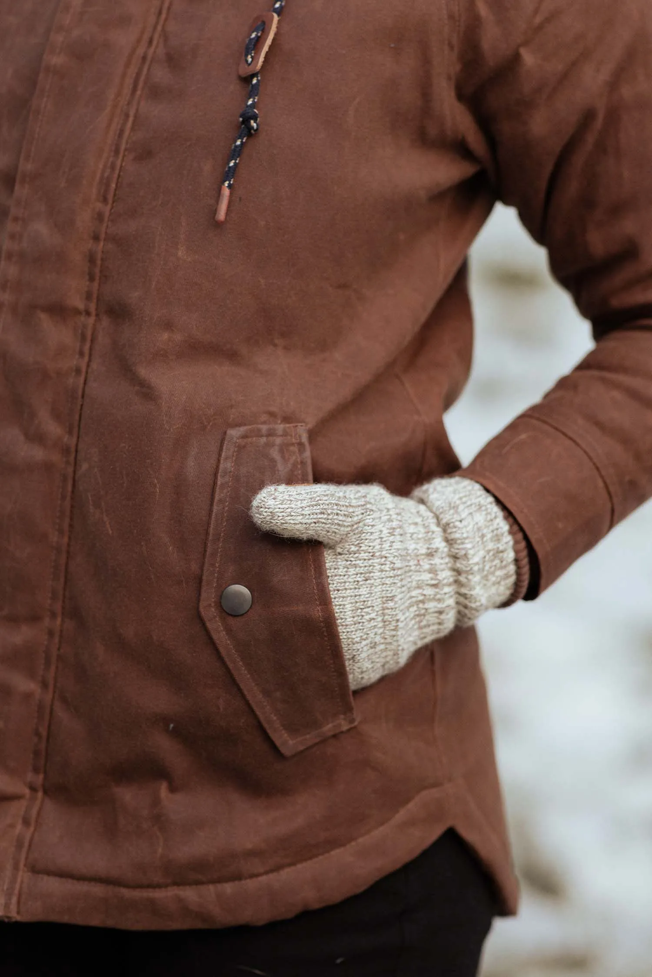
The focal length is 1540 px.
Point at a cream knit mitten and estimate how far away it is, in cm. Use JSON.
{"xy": [398, 562], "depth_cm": 83.7}
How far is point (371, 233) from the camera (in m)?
0.853
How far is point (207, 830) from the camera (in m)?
0.832
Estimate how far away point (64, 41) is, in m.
0.843
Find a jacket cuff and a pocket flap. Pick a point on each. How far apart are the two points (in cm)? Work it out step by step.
Jacket cuff: at (545, 493), depth ≈ 88.0 cm
Pocket flap: at (279, 591), depth ≈ 81.0 cm
Gap in the image plane ≈ 15.9 cm
Depth gap = 88.0 - 81.0 = 7.0 cm
Distance = √(gap in the image plane² + depth gap²) = √(15.9² + 7.0²) = 17.4 cm
